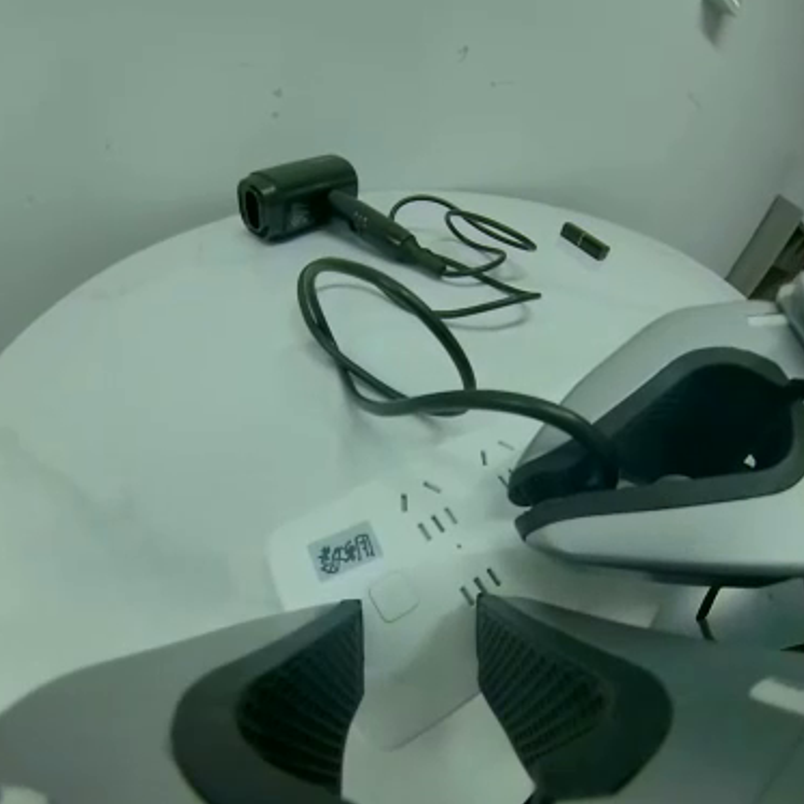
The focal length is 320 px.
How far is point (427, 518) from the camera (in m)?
0.128
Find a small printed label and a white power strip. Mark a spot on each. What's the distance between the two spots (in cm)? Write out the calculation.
Small printed label: pixel (343, 557), depth ~ 11.8 cm
White power strip: pixel (386, 548), depth ~ 12.1 cm
Gap in the image plane ~ 1.6 cm
Depth gap = 12.1 - 11.8 = 0.3 cm
Total distance = sqrt(gap in the image plane**2 + depth gap**2) = sqrt(1.6**2 + 0.3**2) = 1.6 cm
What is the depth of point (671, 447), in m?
0.102
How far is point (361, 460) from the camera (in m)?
0.171
